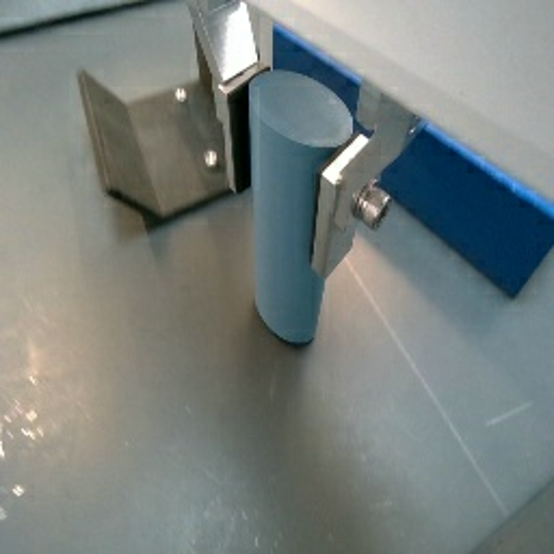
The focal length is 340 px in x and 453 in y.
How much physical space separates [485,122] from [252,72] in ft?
0.307

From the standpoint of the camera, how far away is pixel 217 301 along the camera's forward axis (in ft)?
0.681

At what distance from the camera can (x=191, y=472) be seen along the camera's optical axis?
0.162 m

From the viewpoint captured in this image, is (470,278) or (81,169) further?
(81,169)

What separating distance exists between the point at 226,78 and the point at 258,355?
11.0 cm

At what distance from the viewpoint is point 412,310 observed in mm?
204

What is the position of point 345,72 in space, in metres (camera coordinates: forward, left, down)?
(0.239, -0.053, -0.109)

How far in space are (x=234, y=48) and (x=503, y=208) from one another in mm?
162

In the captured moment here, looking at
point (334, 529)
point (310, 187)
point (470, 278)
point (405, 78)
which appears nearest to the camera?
point (405, 78)

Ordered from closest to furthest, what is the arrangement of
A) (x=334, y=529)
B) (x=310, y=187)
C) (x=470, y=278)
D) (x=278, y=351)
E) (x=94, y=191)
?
(x=310, y=187) → (x=334, y=529) → (x=278, y=351) → (x=470, y=278) → (x=94, y=191)

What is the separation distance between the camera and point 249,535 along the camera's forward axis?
149 millimetres

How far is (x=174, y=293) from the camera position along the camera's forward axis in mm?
210

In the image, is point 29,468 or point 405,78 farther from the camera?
point 29,468

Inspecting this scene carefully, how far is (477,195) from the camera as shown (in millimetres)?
199

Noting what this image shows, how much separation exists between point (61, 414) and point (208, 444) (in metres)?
0.079

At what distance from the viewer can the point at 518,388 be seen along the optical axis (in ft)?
0.593

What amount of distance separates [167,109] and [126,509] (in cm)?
23.6

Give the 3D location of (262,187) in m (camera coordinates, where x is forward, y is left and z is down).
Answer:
(0.135, 0.003, -0.027)

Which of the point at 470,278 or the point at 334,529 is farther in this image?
the point at 470,278

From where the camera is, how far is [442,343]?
19.4 centimetres

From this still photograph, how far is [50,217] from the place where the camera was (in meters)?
0.242

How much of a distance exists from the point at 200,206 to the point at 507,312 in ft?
0.678

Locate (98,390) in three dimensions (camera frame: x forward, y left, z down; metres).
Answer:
(0.181, 0.093, 0.046)
